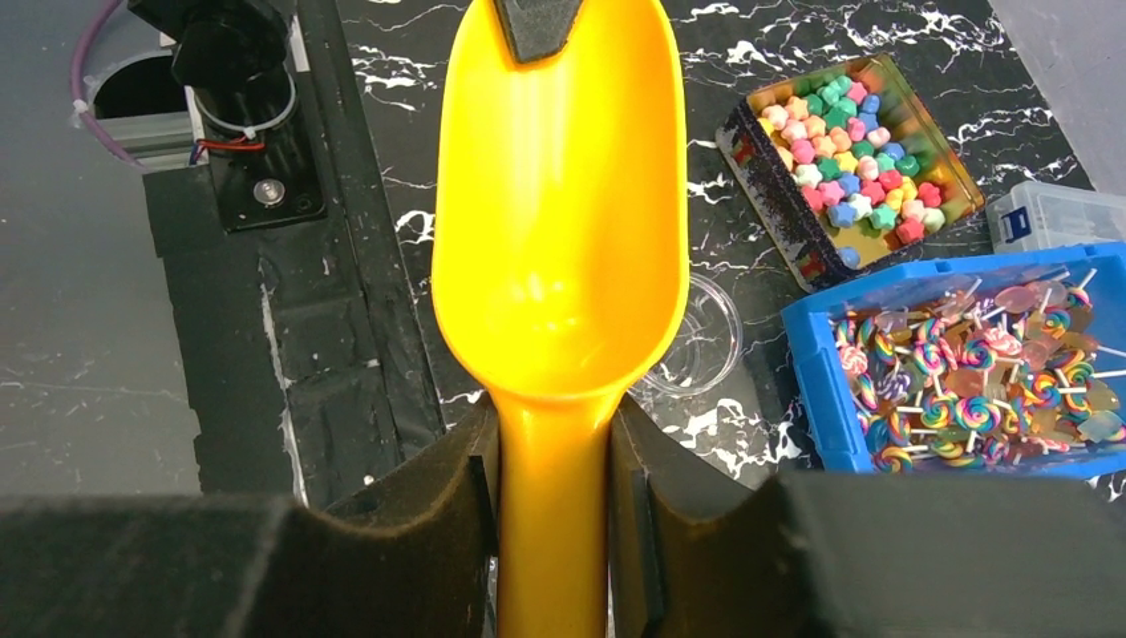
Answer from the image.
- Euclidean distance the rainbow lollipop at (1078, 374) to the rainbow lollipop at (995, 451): 9.4cm
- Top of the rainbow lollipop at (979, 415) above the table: 6.8cm
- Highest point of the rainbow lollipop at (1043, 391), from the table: 7.0cm
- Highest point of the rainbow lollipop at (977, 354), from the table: 6.6cm
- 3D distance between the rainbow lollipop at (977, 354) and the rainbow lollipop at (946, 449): 7.8cm
